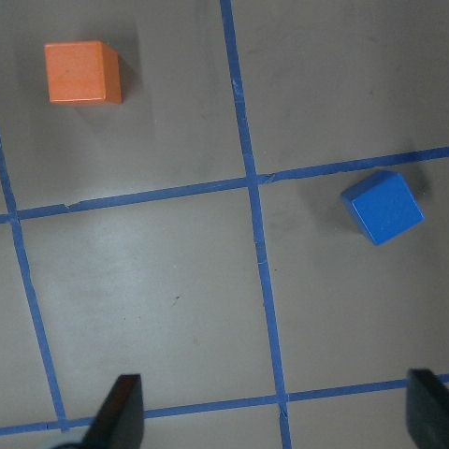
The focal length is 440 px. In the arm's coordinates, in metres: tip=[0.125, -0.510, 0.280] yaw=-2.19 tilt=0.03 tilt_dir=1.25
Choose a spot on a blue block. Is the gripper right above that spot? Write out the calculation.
Blue block: at (382, 205)
Spot straight below the gripper: (259, 248)
Error right in the image ≈ 0.109 m
Error up in the image ≈ 0.044 m
Image right, in the arm's axes = (cos(yaw), sin(yaw)) = (cos(-2.19), sin(-2.19)) = (-0.580, -0.814)
Image up, in the arm's axes = (-sin(yaw), cos(yaw)) = (0.814, -0.580)
Move = error right × image right + error up × image up = 0.109 × (-0.580, -0.814) + 0.044 × (0.814, -0.580) = (-0.027, -0.114) m
Goal = tip + move = (0.125, -0.510) + (-0.027, -0.114) = (0.098, -0.624) m
Distance to move = √((-0.027)² + (-0.114)²) = 0.117 m
Lined up (within 0.02 m)? 0.117 ≥ 0.02, so no
